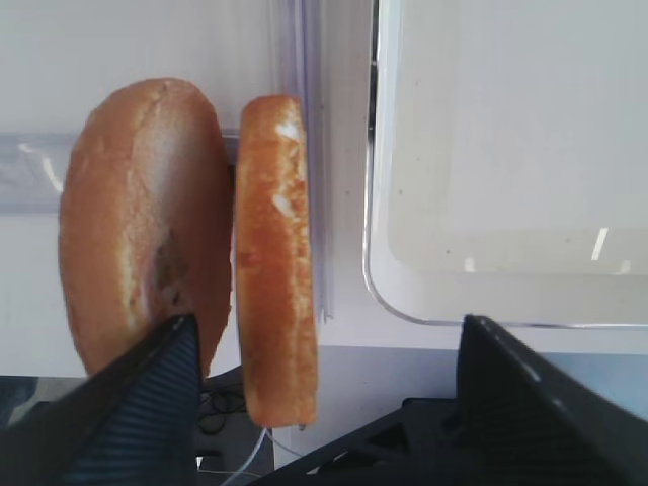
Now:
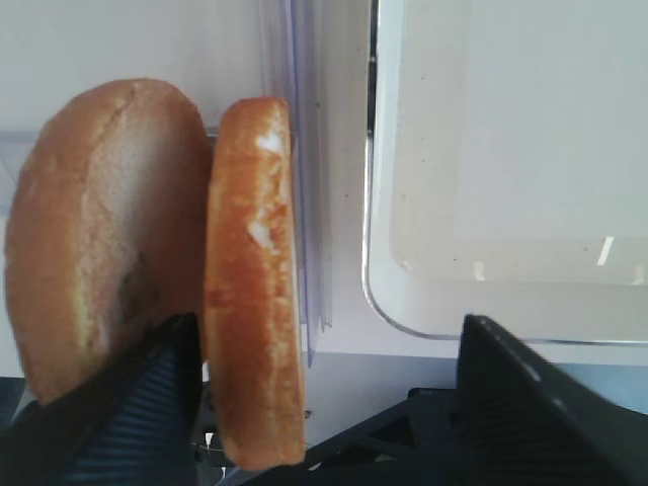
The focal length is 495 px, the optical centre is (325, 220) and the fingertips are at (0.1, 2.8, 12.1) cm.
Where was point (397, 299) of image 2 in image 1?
[395, 288]
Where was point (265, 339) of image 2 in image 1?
[288, 294]
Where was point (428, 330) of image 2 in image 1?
[426, 316]
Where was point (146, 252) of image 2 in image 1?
[175, 230]
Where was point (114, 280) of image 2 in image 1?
[152, 250]
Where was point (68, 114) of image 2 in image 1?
[110, 105]
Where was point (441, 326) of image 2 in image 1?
[438, 313]
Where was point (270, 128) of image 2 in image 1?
[287, 118]
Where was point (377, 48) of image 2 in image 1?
[377, 52]
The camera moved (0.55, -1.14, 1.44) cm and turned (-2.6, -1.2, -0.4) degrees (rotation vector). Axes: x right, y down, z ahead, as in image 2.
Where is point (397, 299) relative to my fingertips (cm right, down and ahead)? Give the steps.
Match in image 1: (395, 288)
Lens distortion: small
With the camera's turn undone = (395, 288) rotated by (2.6, 1.2, 0.4) degrees = (405, 266)
Parallax in y = 266 - 299 = -33 px
Pixels from centre = 266 - 220 = 46 px
Depth = (focal length * move down - pixels from centre * move ahead) / parallax = (495 * (-1.14) - 46 * 1.44) / (-33) = (-564.3 - 66.24) / (-33) = -630.54 / (-33) = 19.1 cm
Right of the camera = (x - centre x) * depth / focal length = (397 - 325) * 19.1 / 495 = 2.8 cm
Down from the camera = (y - centre y) * depth / focal length = (299 - 220) * 19.1 / 495 = 3.0 cm
Offset = (right, down, depth) - fingertips = (2.8, 3.0, 19.1) - (0.1, 2.8, 12.1) = (2.7, 0.2, 7.0) cm
If I closed now, would that point be between the fingertips? no
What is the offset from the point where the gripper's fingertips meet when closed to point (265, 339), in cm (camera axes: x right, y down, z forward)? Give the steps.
Match in image 1: (288, 294)
Lens distortion: small
With the camera's turn undone = (288, 294) rotated by (2.6, 1.2, 0.4) degrees = (298, 271)
Parallax in y = 271 - 339 = -68 px
Pixels from centre = 271 - 220 = 51 px
Depth = (focal length * move down - pixels from centre * move ahead) / parallax = (495 * (-1.14) - 51 * 1.44) / (-68) = (-564.3 - 73.44) / (-68) = -637.74 / (-68) = 9.4 cm
Right of the camera = (x - centre x) * depth / focal length = (265 - 325) * 9.4 / 495 = -1.1 cm
Down from the camera = (y - centre y) * depth / focal length = (339 - 220) * 9.4 / 495 = 2.3 cm
Offset = (right, down, depth) - fingertips = (-1.1, 2.3, 9.4) - (0.1, 2.8, 12.1) = (-1.2, -0.5, -2.7) cm
If I closed now, would that point be between the fingertips? maybe
